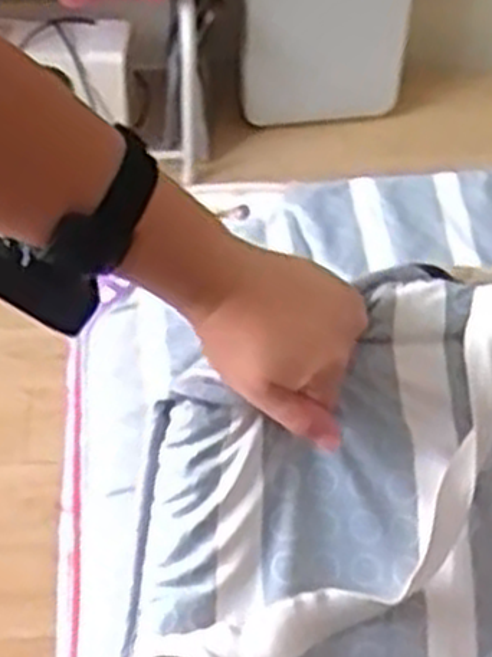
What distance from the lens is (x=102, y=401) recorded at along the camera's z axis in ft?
3.601

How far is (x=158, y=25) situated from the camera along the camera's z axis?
6.775ft

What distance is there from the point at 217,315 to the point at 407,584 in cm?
17.7

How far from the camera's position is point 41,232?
481 millimetres

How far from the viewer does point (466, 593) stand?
593mm

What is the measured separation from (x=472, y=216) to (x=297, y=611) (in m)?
0.807

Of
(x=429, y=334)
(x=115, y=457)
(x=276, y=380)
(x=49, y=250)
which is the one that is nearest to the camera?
(x=49, y=250)

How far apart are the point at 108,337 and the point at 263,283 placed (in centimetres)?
61.9

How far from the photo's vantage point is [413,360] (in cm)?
61.8

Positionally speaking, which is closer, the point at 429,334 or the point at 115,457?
the point at 429,334

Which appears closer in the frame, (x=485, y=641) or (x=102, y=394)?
(x=485, y=641)

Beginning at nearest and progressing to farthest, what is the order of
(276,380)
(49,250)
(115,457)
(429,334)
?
(49,250) < (276,380) < (429,334) < (115,457)

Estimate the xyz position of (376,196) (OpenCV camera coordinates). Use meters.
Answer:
(0.152, -0.155, 1.277)

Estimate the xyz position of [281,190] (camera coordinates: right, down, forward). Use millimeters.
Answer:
(41, -161, 1268)

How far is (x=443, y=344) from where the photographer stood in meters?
0.614

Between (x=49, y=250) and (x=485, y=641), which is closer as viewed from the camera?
(x=49, y=250)

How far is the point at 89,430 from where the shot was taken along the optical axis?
1.098 metres

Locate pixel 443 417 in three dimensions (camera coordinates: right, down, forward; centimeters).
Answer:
(11.1, 5.0, 61.5)

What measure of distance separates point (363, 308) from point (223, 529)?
0.464ft

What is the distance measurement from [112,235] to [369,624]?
0.252m

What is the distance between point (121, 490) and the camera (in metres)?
1.056

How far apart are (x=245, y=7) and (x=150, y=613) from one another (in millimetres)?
1687

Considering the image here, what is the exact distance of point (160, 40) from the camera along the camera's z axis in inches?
80.36
